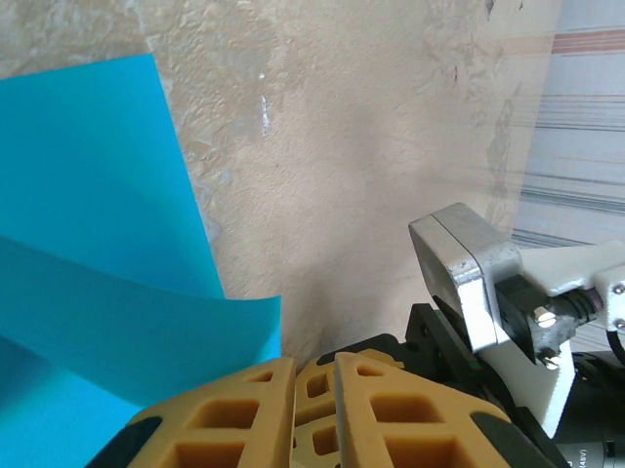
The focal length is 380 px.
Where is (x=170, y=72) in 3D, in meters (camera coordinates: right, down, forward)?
(-0.035, -0.041, 0.097)

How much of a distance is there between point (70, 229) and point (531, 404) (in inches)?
6.51

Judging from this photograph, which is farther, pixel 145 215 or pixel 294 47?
pixel 294 47

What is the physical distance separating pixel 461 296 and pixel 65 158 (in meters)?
0.12

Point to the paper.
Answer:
(147,332)

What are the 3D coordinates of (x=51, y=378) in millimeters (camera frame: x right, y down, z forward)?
(-60, 34, 88)

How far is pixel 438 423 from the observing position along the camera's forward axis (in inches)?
2.39

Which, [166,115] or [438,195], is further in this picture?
[438,195]

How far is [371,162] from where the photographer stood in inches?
7.45

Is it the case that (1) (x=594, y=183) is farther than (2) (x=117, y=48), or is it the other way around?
(1) (x=594, y=183)

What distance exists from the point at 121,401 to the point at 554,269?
13.5 cm

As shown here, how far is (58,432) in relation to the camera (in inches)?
3.60

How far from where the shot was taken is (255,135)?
12.4 centimetres

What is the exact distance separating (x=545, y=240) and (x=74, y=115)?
0.67m

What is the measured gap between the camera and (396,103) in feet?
0.64

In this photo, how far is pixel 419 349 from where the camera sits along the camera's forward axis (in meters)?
0.17

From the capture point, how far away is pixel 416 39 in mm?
198

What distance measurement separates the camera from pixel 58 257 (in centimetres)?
8.2
